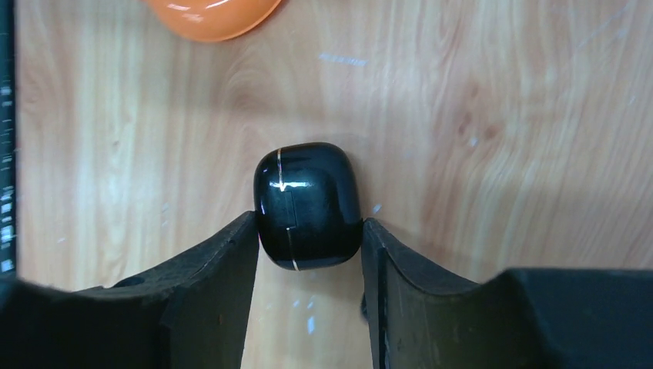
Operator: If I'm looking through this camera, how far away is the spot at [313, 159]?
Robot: 135 mm.
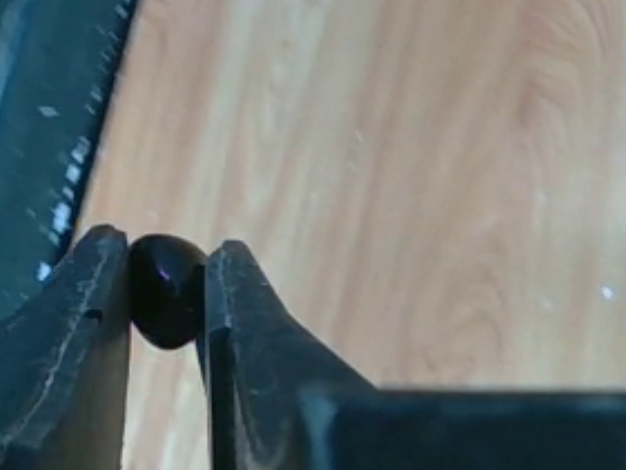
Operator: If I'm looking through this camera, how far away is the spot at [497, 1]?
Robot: 290 mm.
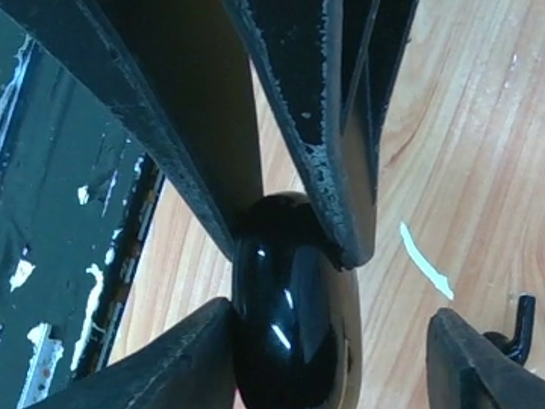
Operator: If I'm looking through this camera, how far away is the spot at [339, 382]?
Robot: 130 mm.
